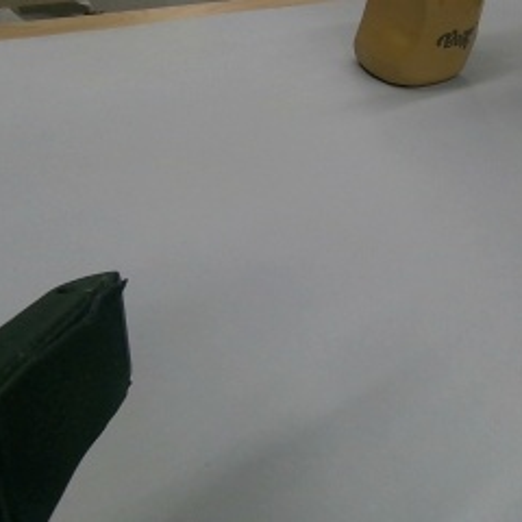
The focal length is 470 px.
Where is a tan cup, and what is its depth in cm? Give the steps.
Pixel: (416, 33)
Opposite edges: (355, 43), (473, 43)
Apparent size = 473 - 355 = 118 px
Physical size: about 8.1 cm
Distance from the camera = focal length * physical size / apparent size = 470 * 8.1 / 118 = 32.3 cm
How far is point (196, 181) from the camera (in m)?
0.23
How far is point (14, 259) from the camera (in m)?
0.18
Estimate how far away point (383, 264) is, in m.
0.20
